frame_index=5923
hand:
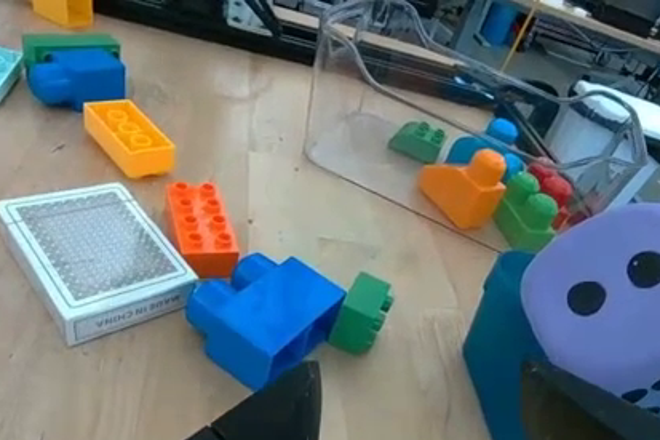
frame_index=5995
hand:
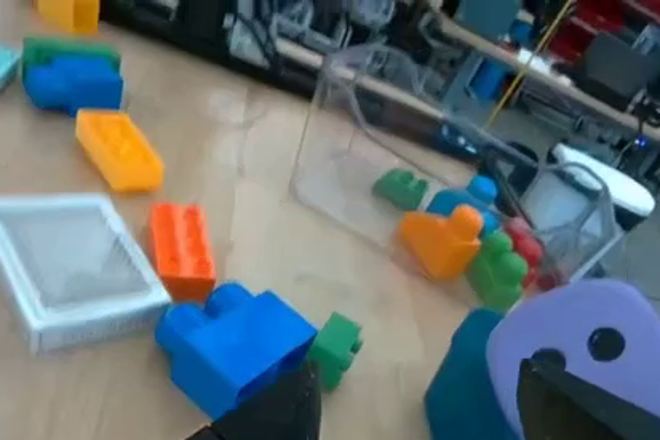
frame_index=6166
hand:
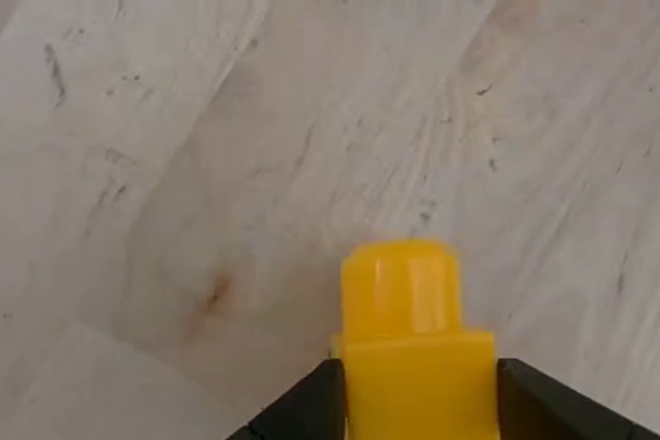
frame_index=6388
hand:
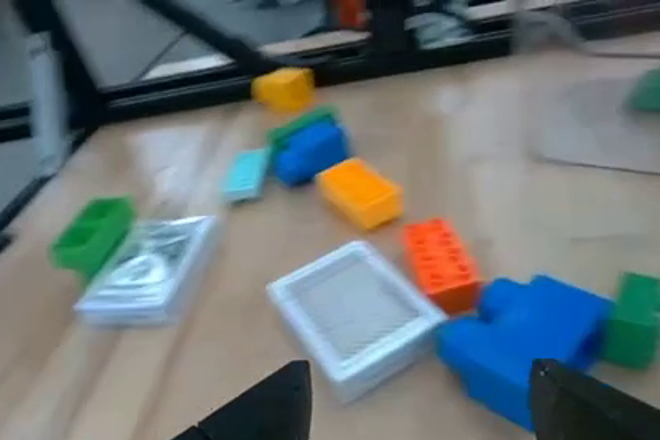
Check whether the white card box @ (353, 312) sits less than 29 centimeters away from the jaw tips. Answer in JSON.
{"value": true}
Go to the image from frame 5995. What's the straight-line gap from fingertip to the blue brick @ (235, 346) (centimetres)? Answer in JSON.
{"value_cm": 15.9}
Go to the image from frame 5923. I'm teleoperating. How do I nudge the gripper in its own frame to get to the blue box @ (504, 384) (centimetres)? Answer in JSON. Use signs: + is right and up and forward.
{"right_cm": 5.7, "up_cm": -7.9, "forward_cm": 12.9}
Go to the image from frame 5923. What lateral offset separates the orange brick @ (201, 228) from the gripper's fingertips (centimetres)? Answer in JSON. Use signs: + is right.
{"right_cm": -10.8}
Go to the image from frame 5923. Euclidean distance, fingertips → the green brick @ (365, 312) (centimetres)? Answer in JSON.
{"value_cm": 16.2}
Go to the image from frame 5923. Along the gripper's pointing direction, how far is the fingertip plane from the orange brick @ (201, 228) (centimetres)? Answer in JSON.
{"value_cm": 19.6}
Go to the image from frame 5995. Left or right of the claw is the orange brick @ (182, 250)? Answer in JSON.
{"value": "left"}
